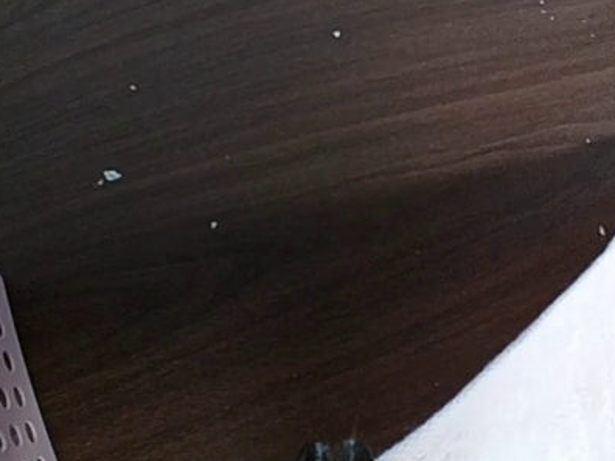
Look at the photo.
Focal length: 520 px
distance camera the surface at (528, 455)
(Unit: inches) 7.0 in
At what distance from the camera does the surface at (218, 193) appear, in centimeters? 23.7 cm
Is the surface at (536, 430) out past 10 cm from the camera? yes
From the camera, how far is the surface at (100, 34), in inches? 10.0 in
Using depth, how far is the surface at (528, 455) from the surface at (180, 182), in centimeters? 19.0 cm
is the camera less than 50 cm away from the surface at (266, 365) yes
